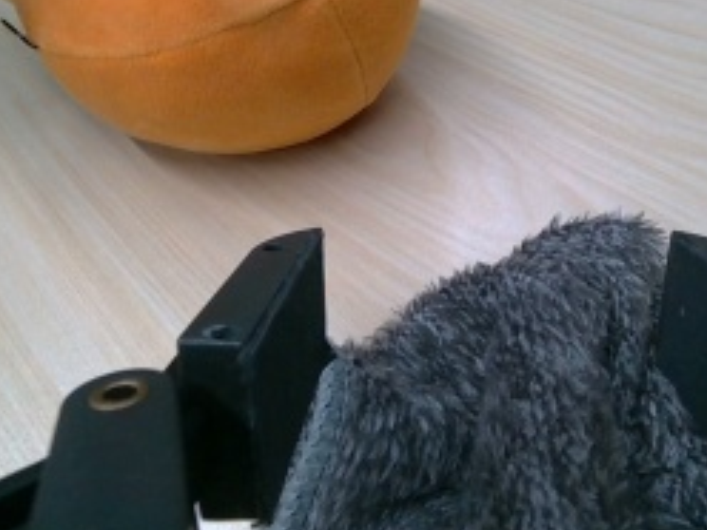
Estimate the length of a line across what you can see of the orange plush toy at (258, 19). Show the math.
Actual size: about 12.3 cm
Edge pixels: (21, 19), (414, 19)
Apparent size = 414 - 21 = 393 px
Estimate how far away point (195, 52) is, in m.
0.17
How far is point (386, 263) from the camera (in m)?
0.19
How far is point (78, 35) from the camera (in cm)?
17.9
